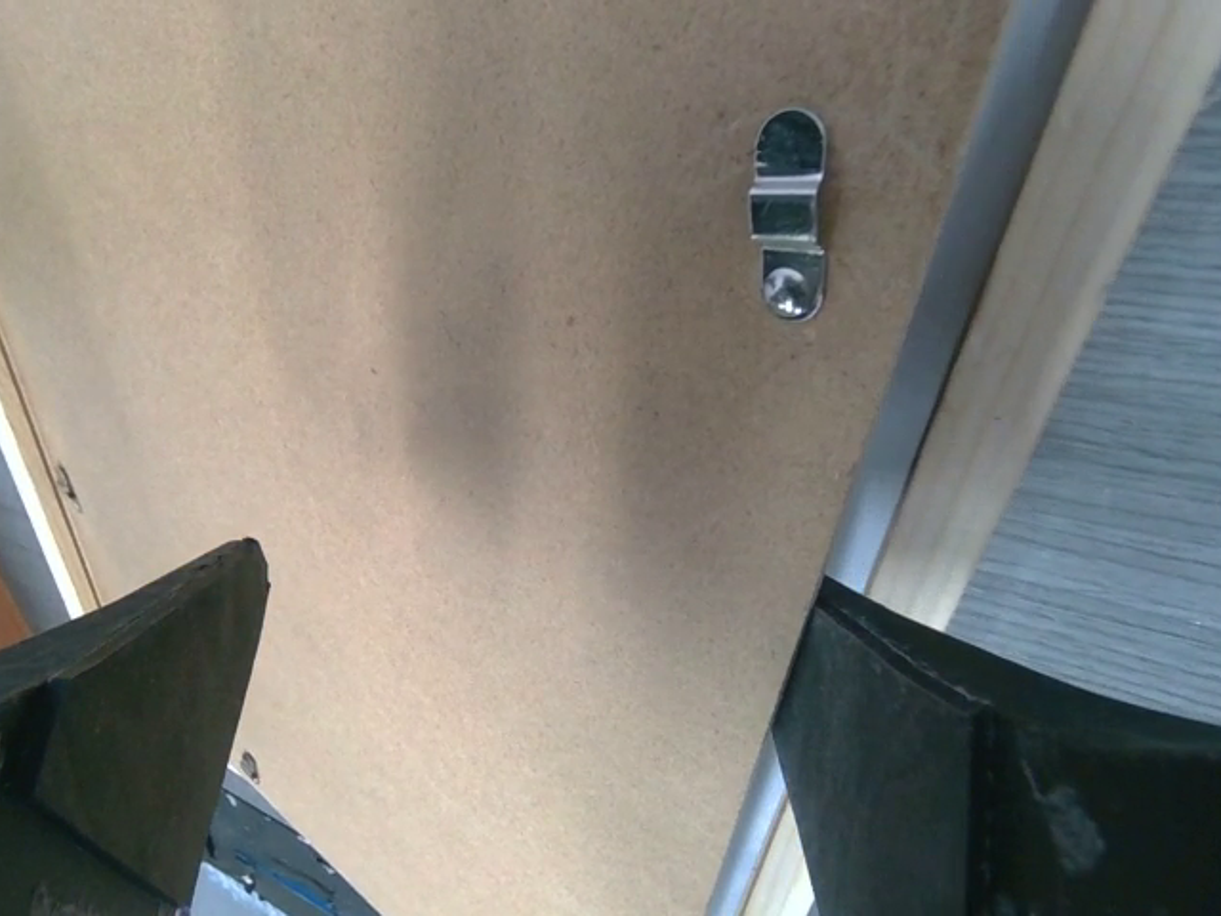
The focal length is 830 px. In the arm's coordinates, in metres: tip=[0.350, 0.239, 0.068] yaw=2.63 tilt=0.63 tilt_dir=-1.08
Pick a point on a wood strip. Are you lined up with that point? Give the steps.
Wood strip: pixel (1149, 56)
Where the gripper would land, going straight down: (570, 499)
Gap right in the picture ≈ 0.072 m
Gap up in the picture ≈ 0.084 m
Picture right, in the arm's axes = (cos(yaw), sin(yaw)) = (cos(2.63), sin(2.63)) = (-0.872, 0.490)
Picture up, in the arm's axes = (-sin(yaw), cos(yaw)) = (-0.490, -0.872)
Move = gap right × picture right + gap up × picture up = 0.072 × (-0.872, 0.490) + 0.084 × (-0.490, -0.872) = (-0.104, -0.038) m
New position = tip + move = (0.350, 0.239) + (-0.104, -0.038) = (0.246, 0.201) m
Distance to move = √((-0.104)² + (-0.038)²) = 0.111 m
Lined up (within 0.02 m)? 0.111 ≥ 0.02, so no
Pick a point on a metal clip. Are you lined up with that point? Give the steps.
Metal clip: pixel (779, 208)
Where the gripper would land, going straight down: (570, 499)
Gap right in the picture ≈ 0.033 m
Gap up in the picture ≈ 0.063 m
Picture right, in the arm's axes = (cos(yaw), sin(yaw)) = (cos(2.63), sin(2.63)) = (-0.872, 0.490)
Picture up, in the arm's axes = (-sin(yaw), cos(yaw)) = (-0.490, -0.872)
Move = gap right × picture right + gap up × picture up = 0.033 × (-0.872, 0.490) + 0.063 × (-0.490, -0.872) = (-0.060, -0.039) m
New position = tip + move = (0.350, 0.239) + (-0.060, -0.039) = (0.290, 0.200) m
Distance to move = √((-0.060)² + (-0.039)²) = 0.072 m
Lined up (within 0.02 m)? 0.072 ≥ 0.02, so no
